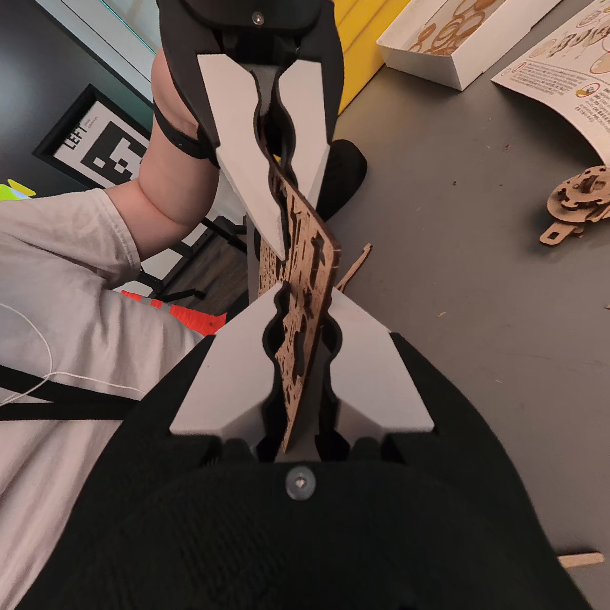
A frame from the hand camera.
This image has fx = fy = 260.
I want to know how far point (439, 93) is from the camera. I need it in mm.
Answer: roughly 258mm
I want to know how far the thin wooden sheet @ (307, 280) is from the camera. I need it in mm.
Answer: roughly 119mm
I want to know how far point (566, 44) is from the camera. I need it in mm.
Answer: roughly 175mm
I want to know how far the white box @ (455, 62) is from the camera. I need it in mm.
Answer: roughly 218mm
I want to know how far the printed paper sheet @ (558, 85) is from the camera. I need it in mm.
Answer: roughly 160mm
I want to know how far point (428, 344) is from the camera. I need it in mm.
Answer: roughly 162mm
